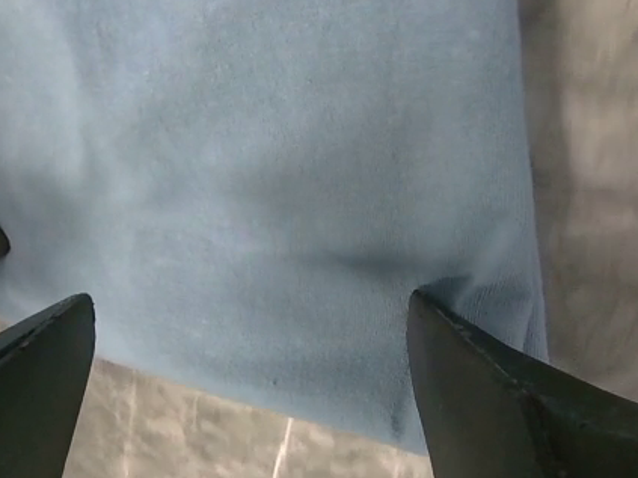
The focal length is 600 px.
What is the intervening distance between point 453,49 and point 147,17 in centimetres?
9.1

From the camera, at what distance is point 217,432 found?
0.753 ft

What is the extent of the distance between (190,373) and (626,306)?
0.149 metres

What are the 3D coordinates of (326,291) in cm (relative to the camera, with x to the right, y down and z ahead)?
(0.2, 1.5, 16.6)

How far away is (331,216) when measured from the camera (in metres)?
0.155

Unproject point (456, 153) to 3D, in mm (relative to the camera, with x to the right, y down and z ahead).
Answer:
(29, -19, 131)

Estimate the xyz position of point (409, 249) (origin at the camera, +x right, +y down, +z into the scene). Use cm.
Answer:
(2.2, 0.3, 14.6)

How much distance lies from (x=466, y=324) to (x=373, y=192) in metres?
0.040

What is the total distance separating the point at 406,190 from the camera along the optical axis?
140 mm

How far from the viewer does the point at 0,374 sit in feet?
0.311

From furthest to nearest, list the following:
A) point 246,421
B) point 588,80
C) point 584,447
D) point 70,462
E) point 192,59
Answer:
1. point 70,462
2. point 246,421
3. point 192,59
4. point 588,80
5. point 584,447

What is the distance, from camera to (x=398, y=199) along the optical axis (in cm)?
14.2

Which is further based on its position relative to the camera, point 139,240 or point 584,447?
point 139,240

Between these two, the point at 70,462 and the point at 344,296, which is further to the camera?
the point at 70,462

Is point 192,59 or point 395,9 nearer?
point 395,9

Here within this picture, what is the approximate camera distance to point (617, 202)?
0.121 metres

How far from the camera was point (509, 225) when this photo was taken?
0.131 meters

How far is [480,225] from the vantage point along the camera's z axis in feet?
0.439

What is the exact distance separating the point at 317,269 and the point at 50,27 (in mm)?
125

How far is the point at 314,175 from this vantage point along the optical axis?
6.02 inches

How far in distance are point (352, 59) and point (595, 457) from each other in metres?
0.098

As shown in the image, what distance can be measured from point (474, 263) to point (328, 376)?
6.2 cm

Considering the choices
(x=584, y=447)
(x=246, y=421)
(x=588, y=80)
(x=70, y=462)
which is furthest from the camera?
(x=70, y=462)
